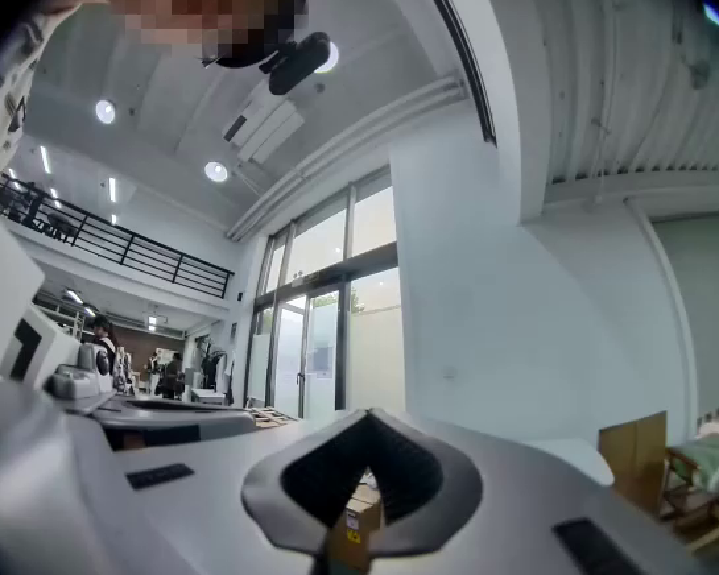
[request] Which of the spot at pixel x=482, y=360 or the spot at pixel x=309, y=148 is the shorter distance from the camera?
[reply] the spot at pixel x=482, y=360
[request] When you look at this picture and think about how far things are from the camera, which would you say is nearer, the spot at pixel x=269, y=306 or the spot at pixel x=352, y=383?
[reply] the spot at pixel x=352, y=383
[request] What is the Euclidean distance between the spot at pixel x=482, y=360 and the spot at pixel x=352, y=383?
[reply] 1.47 m
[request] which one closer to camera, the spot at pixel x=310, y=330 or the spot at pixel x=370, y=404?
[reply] the spot at pixel x=370, y=404
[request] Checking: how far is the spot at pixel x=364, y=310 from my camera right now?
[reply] 2.43 m
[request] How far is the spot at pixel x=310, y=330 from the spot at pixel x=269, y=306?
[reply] 1.34 m
